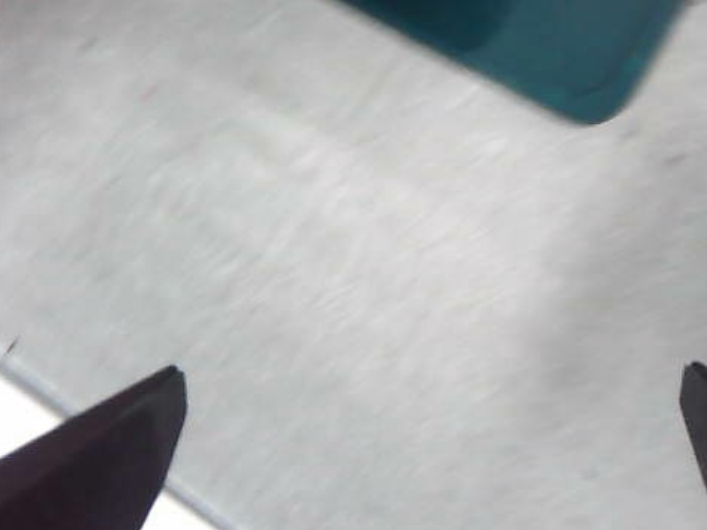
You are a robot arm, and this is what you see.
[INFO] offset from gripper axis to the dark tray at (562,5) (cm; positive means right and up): (6.4, 5.2)
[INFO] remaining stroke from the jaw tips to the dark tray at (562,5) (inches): 9.9
